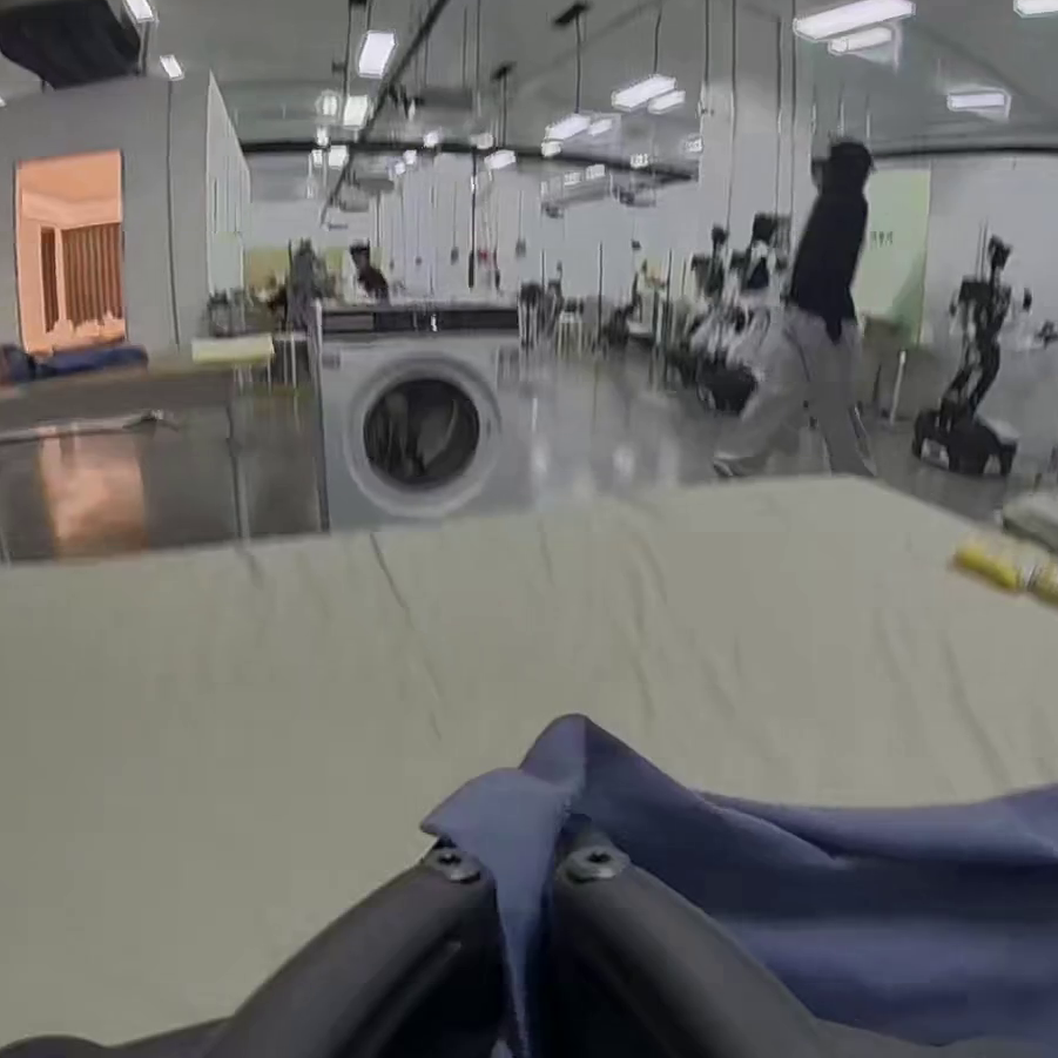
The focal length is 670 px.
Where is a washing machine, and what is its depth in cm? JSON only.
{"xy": [411, 378], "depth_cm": 185.5}
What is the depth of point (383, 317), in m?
1.75
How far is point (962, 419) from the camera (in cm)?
363.2
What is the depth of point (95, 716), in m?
0.49
